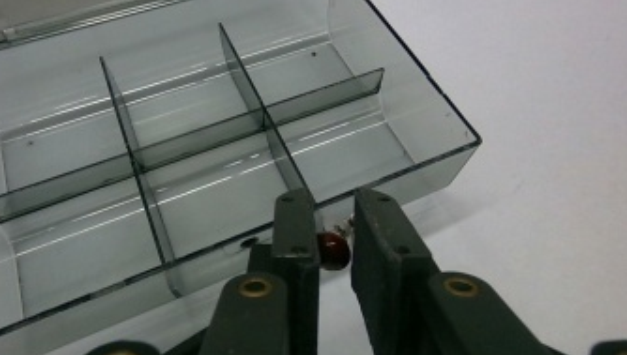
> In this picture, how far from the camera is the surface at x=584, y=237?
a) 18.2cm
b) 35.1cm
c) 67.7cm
a
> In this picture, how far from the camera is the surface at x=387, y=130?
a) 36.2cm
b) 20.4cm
b
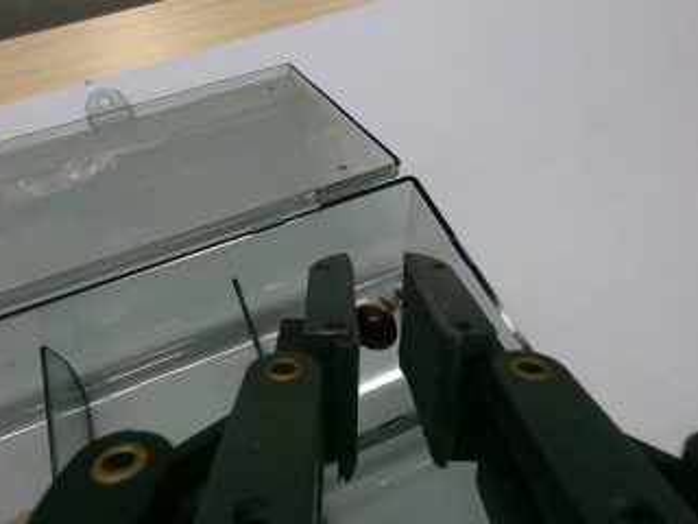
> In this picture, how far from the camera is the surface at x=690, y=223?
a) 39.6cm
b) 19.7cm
b
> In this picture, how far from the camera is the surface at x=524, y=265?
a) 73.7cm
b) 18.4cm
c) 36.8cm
b
